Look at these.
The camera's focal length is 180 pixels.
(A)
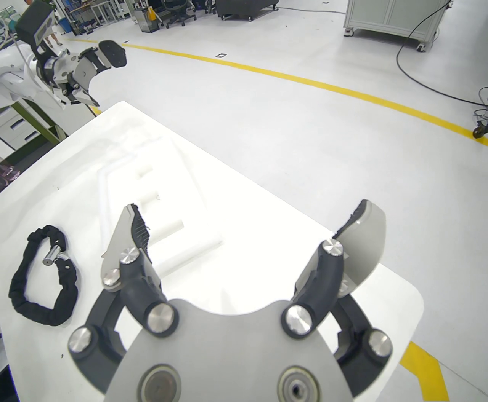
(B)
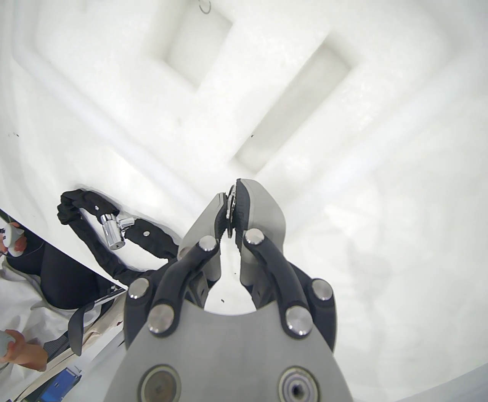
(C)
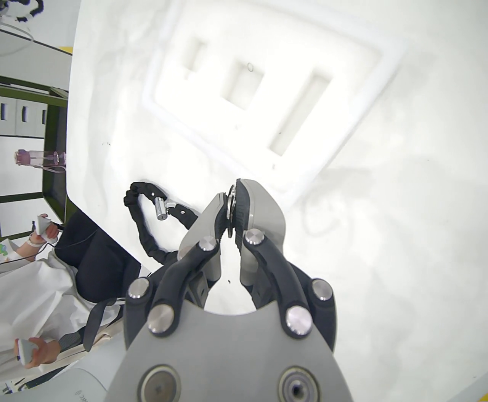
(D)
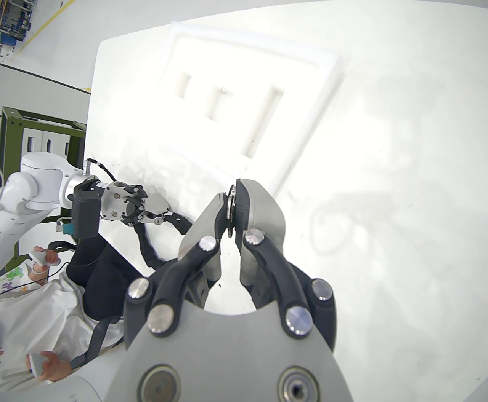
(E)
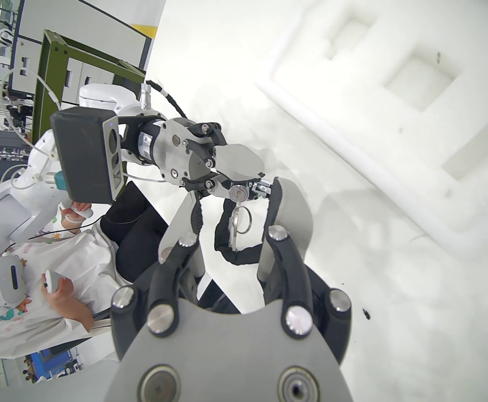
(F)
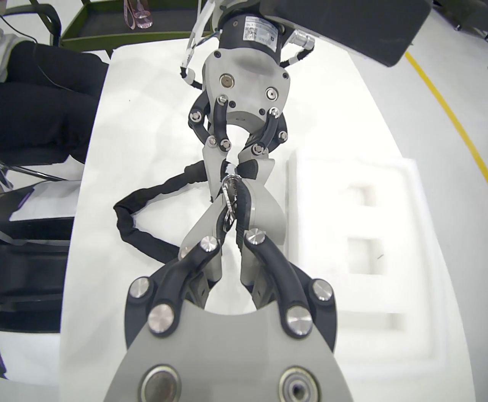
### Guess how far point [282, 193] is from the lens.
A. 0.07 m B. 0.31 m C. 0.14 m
B.

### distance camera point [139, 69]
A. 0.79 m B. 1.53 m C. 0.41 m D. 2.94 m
C.

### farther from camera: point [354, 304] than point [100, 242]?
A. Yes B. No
B.

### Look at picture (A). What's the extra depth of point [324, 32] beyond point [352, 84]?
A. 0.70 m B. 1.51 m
A.

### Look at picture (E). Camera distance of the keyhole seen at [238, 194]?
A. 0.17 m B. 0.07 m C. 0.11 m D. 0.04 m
A.

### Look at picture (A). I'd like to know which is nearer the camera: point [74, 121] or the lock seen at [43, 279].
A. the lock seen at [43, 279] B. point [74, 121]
A.

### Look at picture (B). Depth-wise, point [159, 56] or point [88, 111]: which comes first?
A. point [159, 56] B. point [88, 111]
A.

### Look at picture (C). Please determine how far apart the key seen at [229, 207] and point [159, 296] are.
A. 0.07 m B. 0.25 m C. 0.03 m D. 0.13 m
A.

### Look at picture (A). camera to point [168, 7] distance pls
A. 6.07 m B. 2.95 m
B.

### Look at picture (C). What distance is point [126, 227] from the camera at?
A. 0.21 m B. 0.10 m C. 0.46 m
C.

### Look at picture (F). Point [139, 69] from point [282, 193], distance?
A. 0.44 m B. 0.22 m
A.

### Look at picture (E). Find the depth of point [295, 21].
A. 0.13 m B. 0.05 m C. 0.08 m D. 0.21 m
D.

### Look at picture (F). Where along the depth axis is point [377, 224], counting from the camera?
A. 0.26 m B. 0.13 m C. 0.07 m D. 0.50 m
A.

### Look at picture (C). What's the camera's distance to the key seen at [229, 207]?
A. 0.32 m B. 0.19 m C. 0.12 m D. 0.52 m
C.

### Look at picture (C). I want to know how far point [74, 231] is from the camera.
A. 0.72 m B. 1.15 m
A.

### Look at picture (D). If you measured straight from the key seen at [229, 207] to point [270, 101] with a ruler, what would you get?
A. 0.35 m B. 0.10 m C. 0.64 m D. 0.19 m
D.

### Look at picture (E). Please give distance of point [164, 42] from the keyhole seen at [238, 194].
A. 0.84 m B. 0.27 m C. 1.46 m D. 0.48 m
D.

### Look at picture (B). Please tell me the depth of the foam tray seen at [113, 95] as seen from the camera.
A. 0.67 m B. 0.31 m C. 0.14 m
C.

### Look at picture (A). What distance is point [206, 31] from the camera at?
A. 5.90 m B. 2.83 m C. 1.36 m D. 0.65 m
B.

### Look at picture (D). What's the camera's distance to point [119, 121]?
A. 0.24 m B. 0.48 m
B.

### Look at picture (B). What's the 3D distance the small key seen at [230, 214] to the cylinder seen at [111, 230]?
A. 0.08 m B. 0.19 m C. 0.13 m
B.

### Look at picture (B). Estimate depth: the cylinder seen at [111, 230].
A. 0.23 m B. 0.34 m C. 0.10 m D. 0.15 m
A.

